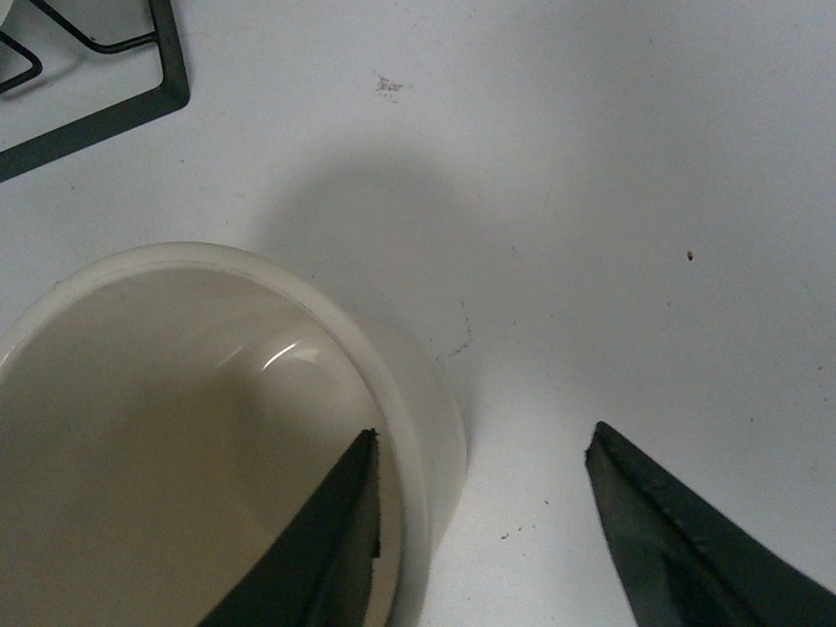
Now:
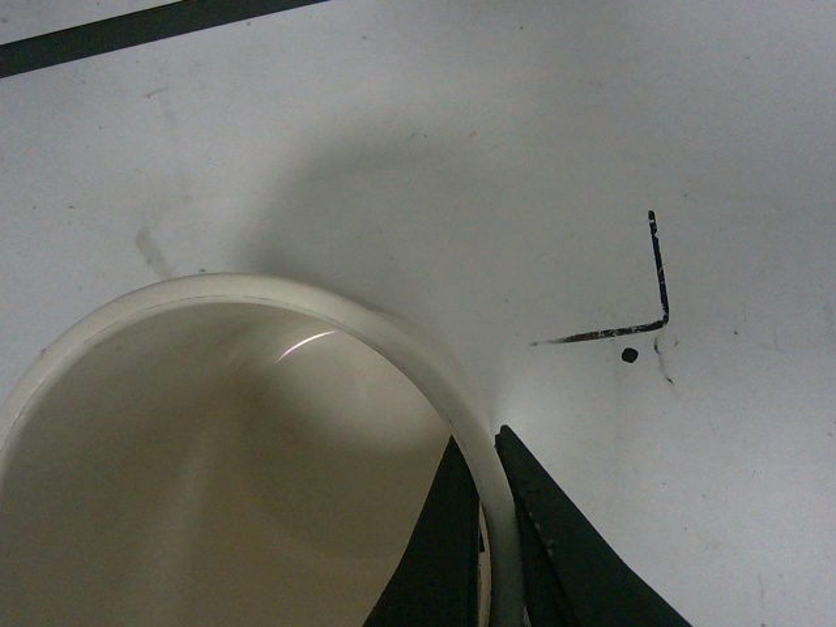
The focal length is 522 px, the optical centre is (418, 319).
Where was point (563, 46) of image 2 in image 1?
[211, 170]
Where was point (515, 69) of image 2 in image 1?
[177, 194]
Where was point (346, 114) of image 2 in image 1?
[59, 249]
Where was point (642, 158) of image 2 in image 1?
[275, 251]
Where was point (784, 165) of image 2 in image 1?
[387, 239]
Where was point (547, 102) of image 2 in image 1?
[202, 216]
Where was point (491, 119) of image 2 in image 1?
[162, 237]
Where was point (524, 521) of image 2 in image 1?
on the gripper
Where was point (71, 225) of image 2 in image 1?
out of view
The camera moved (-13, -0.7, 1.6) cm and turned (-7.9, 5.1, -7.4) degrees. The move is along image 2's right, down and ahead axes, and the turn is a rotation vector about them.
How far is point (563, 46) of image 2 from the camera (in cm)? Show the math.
Same point in image 1: (211, 170)
Lens distortion: small
With the camera's turn undone = (211, 170) rotated by (7.9, -5.1, 7.4) degrees = (170, 49)
Shift in x = 170 − 563 = -393 px
Pixels from centre = 170 − 418 = -248 px
Depth = (focal length × move right − pixels from centre × move ahead) / shift = (522 × (-13) − (-248) × 1.6) / (-393) = (-6786 − (-396.8)) / (-393) = -6389.2 / (-393) = 16.3 cm
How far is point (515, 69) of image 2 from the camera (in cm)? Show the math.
Same point in image 1: (177, 194)
Lens distortion: small
With the camera's turn undone = (177, 194) rotated by (7.9, -5.1, 7.4) degrees = (129, 70)
Shift in x = 129 − 515 = -386 px
Pixels from centre = 129 − 418 = -289 px
Depth = (focal length × move right − pixels from centre × move ahead) / shift = (522 × (-13) − (-289) × 1.6) / (-386) = (-6786 − (-462.4)) / (-386) = -6323.6 / (-386) = 16.4 cm
